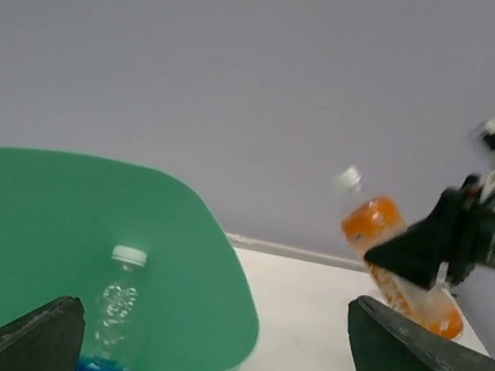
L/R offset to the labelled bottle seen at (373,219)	6 in right
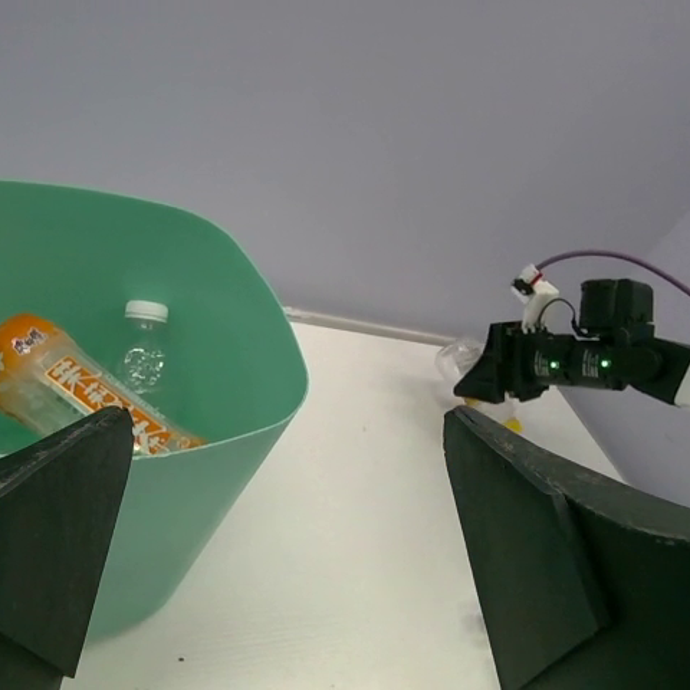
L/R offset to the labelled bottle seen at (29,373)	6 in left
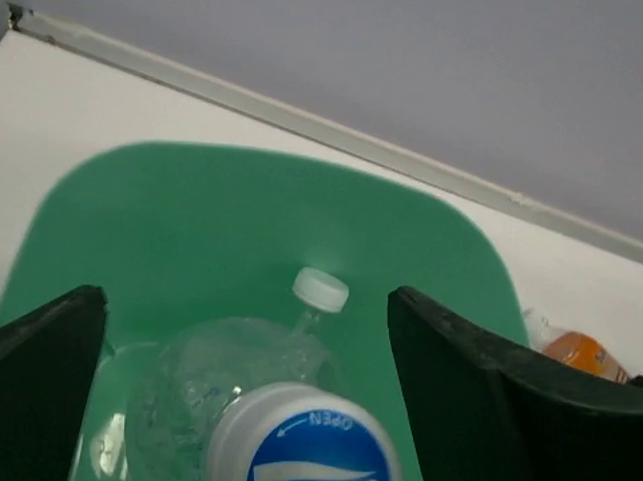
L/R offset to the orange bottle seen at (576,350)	12 in right
